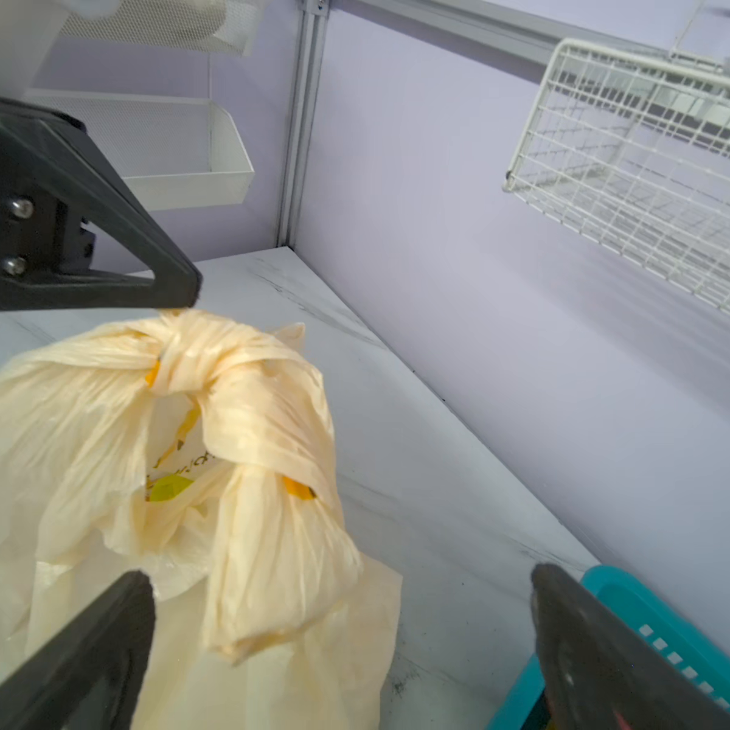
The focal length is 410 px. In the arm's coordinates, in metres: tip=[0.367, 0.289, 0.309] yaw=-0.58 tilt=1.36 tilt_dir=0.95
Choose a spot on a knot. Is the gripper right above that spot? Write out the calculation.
Knot: at (194, 361)
Spot straight below the gripper: (311, 630)
Error right in the image ~ -0.047 m
Error up in the image ~ 0.066 m
Image right, in the arm's axes = (cos(yaw), sin(yaw)) = (cos(-0.58), sin(-0.58)) = (0.836, -0.548)
Image up, in the arm's axes = (-sin(yaw), cos(yaw)) = (0.548, 0.836)
Move = error right * image right + error up * image up = -0.047 * (0.836, -0.548) + 0.066 * (0.548, 0.836) = (-0.003, 0.081) m
Target = tip + move = (0.367, 0.289) + (-0.003, 0.081) = (0.364, 0.370) m
Length of the move = sqrt((-0.003)**2 + 0.081**2) = 0.081 m
Lined up (within 0.02 m)? 0.081 >= 0.02, so no
